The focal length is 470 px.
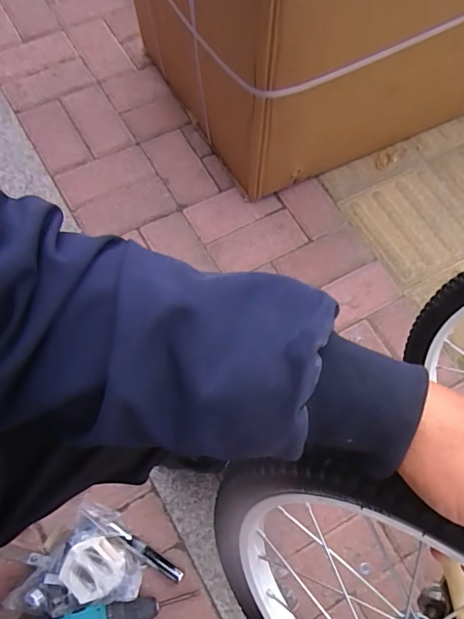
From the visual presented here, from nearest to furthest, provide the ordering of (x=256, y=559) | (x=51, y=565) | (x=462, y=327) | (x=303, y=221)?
(x=256, y=559) → (x=51, y=565) → (x=462, y=327) → (x=303, y=221)

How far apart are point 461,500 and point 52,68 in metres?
1.232

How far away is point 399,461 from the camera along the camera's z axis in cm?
23.8

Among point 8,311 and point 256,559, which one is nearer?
point 8,311

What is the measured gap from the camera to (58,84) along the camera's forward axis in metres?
1.140

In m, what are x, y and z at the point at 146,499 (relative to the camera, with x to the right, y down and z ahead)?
(-0.145, 0.323, 0.765)

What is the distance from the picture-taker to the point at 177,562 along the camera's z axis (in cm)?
72.1

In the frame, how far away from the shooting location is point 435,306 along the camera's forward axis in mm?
673

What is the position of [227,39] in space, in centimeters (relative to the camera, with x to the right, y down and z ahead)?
(-0.6, -62.0, 122.4)

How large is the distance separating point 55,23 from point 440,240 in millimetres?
1036

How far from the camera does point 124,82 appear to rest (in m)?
1.138

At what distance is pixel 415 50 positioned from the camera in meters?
0.803

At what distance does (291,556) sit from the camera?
0.726 metres

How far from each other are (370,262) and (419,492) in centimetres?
76.4

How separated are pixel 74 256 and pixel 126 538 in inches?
23.93

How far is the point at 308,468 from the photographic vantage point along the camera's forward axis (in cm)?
31.5

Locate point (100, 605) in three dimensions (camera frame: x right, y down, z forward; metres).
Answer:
(-0.199, 0.446, 0.661)

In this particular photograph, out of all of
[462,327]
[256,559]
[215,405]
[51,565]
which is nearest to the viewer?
[215,405]

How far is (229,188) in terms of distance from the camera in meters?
1.034

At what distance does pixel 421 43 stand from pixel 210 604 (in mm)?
939

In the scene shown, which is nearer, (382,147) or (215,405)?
(215,405)

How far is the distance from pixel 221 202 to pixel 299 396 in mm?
829

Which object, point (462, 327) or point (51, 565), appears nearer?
point (51, 565)
